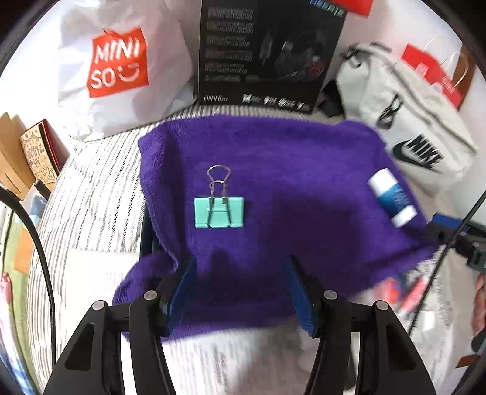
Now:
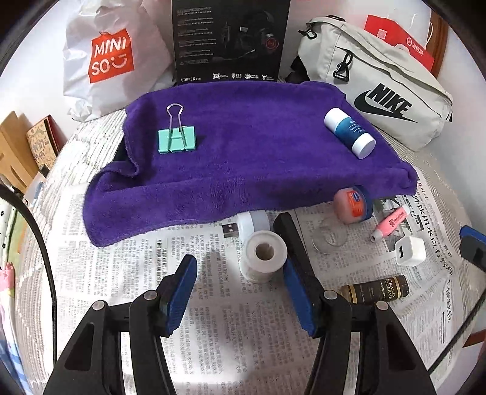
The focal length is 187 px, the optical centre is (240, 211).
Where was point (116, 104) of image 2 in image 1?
[123, 126]
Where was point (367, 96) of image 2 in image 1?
[406, 146]
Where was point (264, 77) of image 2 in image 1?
[301, 104]
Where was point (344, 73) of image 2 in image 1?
[388, 118]
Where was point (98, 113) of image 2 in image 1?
[101, 134]
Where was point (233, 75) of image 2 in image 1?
[266, 99]
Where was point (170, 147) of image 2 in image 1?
[210, 222]
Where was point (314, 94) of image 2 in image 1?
[358, 141]
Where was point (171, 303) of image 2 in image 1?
on the gripper
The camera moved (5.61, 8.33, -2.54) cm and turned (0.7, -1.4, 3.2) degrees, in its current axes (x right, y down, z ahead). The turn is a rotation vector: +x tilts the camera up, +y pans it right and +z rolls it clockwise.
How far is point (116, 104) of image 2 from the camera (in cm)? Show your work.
Match in image 1: (123, 126)
Lens distortion: too large to triangulate
Depth by eye: about 24.9 cm
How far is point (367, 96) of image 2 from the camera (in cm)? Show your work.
Match in image 1: (406, 146)
Lens distortion: too large to triangulate
Depth by eye: about 23.4 cm
